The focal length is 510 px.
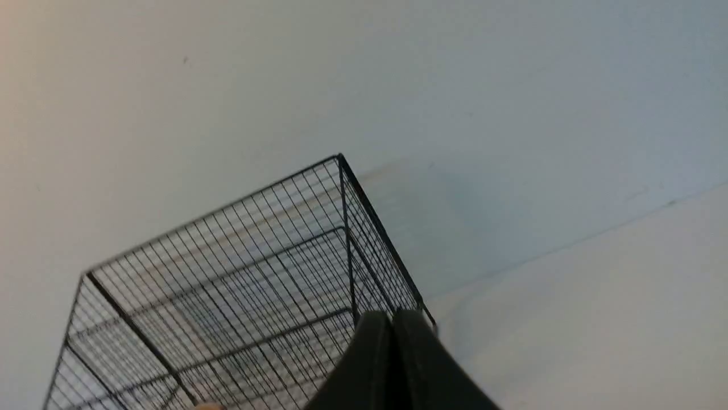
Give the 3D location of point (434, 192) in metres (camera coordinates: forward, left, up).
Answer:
(0.600, -0.070, 0.025)

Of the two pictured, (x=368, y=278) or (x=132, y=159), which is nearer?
(x=368, y=278)

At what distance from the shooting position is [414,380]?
8.5 cm

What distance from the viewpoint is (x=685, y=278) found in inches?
18.94

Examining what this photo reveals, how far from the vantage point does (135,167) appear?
62.3 cm

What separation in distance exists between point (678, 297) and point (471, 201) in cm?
22.8

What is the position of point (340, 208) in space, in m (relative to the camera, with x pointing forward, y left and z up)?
(0.617, 0.041, 0.008)

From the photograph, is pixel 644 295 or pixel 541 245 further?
pixel 541 245

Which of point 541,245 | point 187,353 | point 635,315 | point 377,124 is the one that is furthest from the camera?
point 187,353

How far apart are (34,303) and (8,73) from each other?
33.4cm

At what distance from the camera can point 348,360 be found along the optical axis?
9.1cm

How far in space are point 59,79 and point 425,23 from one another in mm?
410

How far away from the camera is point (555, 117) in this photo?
1.796 ft

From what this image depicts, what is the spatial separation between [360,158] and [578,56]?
25.0 cm

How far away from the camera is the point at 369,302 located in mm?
501

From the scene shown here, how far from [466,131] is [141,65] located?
0.361 m

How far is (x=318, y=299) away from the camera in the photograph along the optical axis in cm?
67.0

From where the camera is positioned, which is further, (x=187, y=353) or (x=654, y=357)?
(x=187, y=353)

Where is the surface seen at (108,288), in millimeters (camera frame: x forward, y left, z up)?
(709, 364, -101)

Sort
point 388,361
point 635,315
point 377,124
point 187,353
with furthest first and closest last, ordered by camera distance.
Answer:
point 187,353
point 377,124
point 635,315
point 388,361

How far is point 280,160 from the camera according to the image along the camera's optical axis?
601 millimetres

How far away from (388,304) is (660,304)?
0.829ft

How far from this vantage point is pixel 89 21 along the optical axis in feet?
1.795
